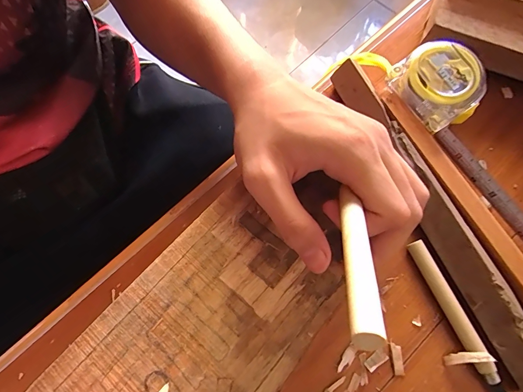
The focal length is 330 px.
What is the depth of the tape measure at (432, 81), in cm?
28.0
